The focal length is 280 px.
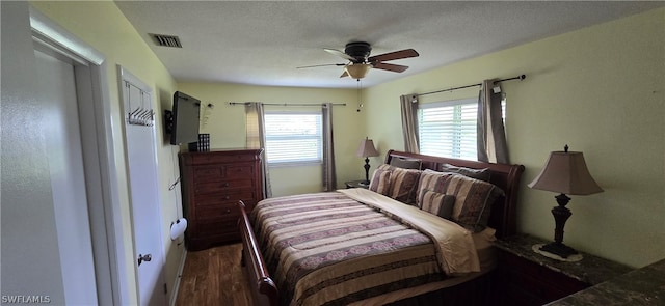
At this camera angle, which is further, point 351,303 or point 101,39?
point 351,303

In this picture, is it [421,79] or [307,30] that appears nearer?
[307,30]

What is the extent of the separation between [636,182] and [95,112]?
10.2 feet

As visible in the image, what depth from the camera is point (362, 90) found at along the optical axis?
4965mm

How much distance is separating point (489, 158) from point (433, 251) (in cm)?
126

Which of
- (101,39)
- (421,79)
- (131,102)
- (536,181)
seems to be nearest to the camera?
(101,39)

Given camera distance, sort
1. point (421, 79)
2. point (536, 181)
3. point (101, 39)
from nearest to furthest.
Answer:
1. point (101, 39)
2. point (536, 181)
3. point (421, 79)

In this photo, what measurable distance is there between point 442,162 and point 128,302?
2.97m

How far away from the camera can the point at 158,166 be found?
2.34 metres

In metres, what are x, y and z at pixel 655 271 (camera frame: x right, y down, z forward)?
(1.65, 0.61, 1.43)

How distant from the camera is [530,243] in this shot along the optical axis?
2277mm

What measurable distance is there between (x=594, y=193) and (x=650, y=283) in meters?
0.66

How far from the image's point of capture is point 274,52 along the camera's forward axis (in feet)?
8.13

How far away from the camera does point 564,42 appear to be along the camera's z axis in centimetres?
214

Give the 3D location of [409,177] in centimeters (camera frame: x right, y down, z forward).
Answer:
(88, 28, 318)

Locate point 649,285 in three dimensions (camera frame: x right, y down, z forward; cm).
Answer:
(148, 62, 131)

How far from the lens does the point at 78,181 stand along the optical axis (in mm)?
1165

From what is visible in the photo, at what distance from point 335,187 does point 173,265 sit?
8.78 ft

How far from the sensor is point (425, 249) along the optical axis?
2074 millimetres

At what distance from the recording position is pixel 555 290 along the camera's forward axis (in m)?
1.91

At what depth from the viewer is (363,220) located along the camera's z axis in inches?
102

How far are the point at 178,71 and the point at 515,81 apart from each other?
3486mm

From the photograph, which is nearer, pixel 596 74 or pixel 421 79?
pixel 596 74
